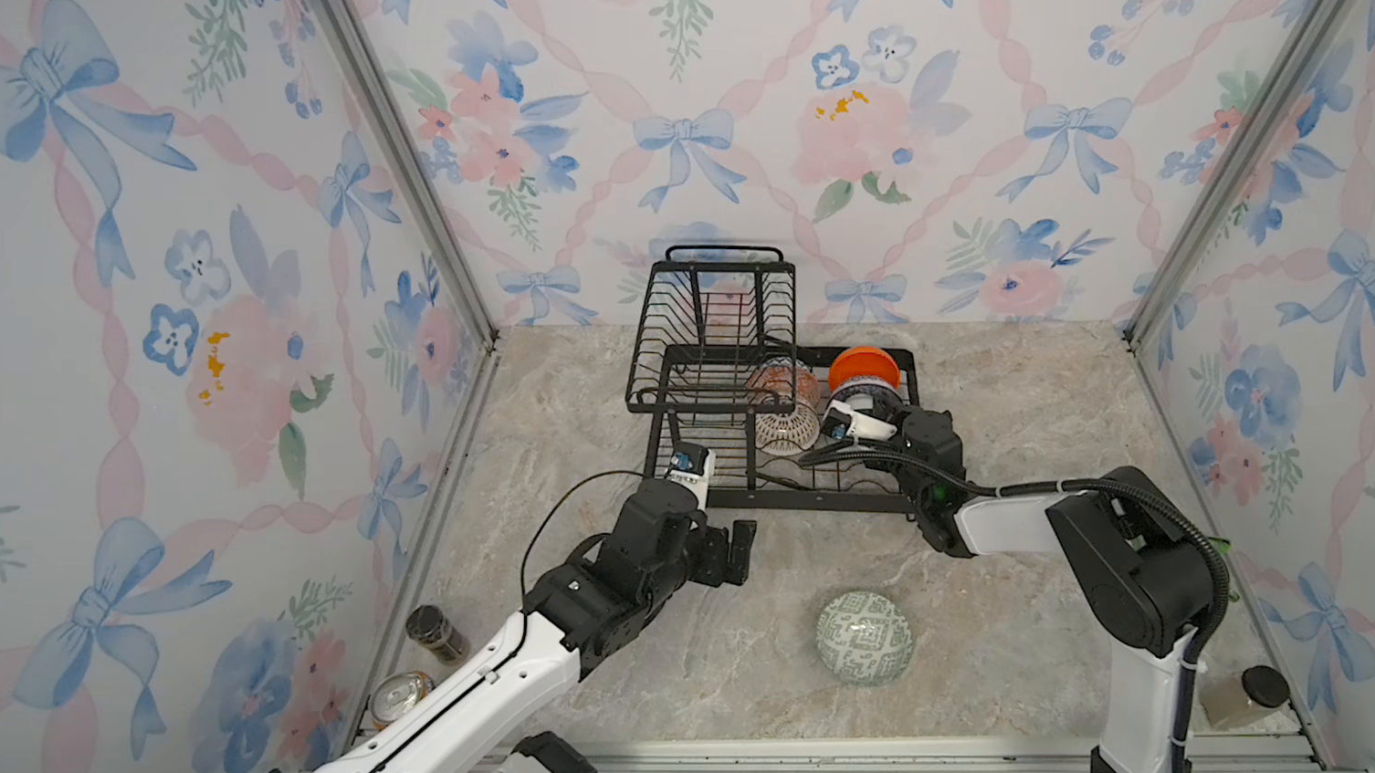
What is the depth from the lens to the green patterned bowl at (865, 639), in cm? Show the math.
Edge pixels: (832, 606), (898, 672)
Real size ≈ 11.1 cm
Size in pixels = √((898 − 832)² + (672 − 606)²) = 93 px
Focal length ≈ 680 px
Distance = focal length × real size ÷ size in pixels = 680 × 11.1 ÷ 93 = 81.2 cm
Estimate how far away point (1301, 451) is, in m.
0.89
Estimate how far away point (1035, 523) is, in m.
0.63
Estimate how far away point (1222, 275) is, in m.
1.06
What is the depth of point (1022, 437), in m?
1.09
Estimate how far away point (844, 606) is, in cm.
86.7
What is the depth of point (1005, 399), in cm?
114.3
